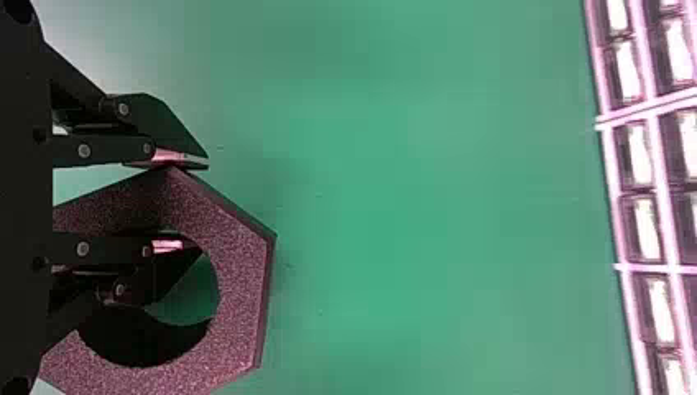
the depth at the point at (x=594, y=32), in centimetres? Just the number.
40.9
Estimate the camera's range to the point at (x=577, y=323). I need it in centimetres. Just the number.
37.2
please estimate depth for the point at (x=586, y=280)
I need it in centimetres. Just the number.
37.9
